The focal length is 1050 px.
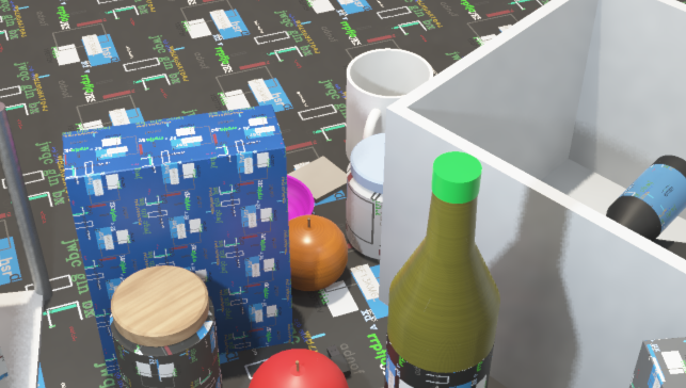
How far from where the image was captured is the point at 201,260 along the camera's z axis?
0.842 meters

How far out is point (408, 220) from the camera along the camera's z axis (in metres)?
0.880

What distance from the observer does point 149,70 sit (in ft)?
4.090

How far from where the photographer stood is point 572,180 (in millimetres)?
1096

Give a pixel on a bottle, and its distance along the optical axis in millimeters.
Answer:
[656,196], 896 millimeters

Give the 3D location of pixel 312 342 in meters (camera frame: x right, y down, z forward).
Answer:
(-0.027, 0.132, 0.933)

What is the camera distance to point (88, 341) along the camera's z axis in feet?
3.057

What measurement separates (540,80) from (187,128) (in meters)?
0.357

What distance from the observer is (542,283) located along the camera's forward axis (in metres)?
0.798

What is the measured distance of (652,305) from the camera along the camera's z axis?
72.9 cm

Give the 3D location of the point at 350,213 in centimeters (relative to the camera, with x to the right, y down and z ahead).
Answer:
(0.7, 1.9, 99.5)

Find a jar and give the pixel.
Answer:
[168,355]

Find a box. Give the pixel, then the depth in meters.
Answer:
(188, 215), 0.808 meters

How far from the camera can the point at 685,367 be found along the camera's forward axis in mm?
677
